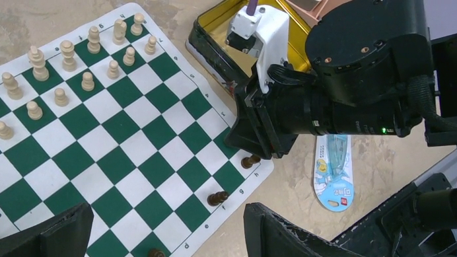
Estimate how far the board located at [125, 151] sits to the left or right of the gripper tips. left 7.2 cm
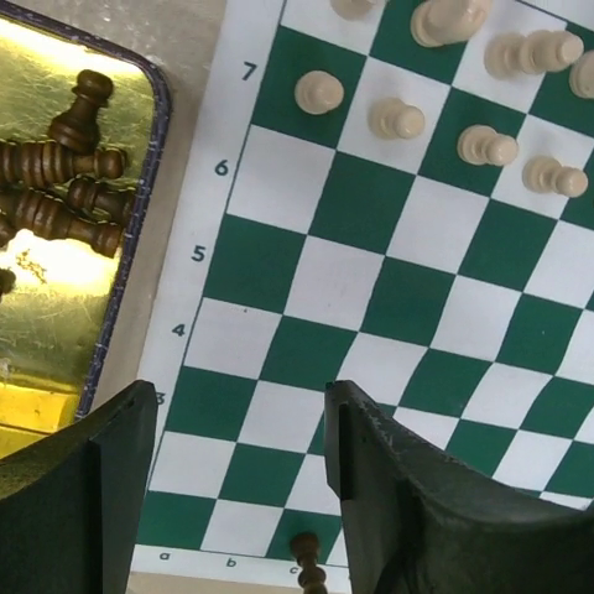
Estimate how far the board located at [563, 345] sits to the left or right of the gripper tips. right 15.5 cm
